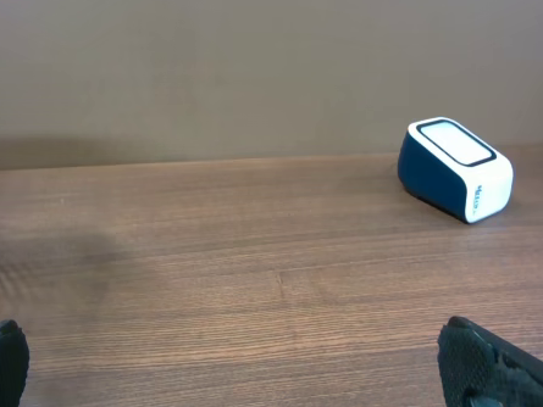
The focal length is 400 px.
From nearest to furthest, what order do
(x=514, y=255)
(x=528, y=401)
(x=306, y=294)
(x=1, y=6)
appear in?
1. (x=528, y=401)
2. (x=306, y=294)
3. (x=514, y=255)
4. (x=1, y=6)

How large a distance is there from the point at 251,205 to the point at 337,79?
0.817ft

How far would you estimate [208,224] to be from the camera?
464mm

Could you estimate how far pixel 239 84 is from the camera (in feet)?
1.930

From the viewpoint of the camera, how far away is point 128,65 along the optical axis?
0.547 metres

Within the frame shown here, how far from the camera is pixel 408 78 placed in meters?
0.627

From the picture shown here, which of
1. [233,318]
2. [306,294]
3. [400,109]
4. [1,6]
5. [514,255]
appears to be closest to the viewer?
[233,318]

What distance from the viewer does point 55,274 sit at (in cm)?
37.5

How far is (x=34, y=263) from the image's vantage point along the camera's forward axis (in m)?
0.389

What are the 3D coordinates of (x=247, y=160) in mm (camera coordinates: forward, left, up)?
(630, 40, 69)

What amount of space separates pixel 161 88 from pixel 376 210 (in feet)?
1.142

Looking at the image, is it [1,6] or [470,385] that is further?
[1,6]

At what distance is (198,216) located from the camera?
0.482 metres

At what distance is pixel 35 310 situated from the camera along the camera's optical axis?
1.095ft

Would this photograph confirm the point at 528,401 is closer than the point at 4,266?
Yes

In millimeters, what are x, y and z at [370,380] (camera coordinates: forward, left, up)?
(292, -71, -128)

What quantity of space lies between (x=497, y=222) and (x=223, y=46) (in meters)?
0.419

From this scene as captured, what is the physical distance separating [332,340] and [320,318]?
25 mm

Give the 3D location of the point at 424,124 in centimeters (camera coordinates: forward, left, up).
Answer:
(51.6, -19.0, 9.9)

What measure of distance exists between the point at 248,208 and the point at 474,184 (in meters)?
0.260

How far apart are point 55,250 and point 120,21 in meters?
0.320

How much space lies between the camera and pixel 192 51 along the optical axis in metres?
0.554

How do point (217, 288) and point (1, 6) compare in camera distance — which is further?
point (1, 6)
